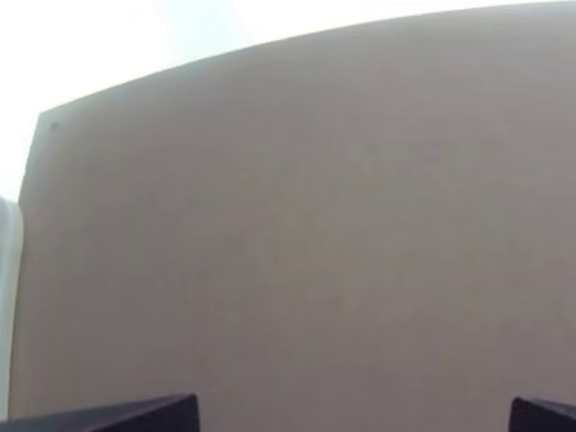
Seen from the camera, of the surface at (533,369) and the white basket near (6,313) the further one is the white basket near (6,313).
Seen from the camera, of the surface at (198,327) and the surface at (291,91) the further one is the surface at (291,91).
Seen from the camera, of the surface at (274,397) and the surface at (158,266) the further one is the surface at (158,266).
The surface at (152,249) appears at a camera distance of 34.3 centimetres.
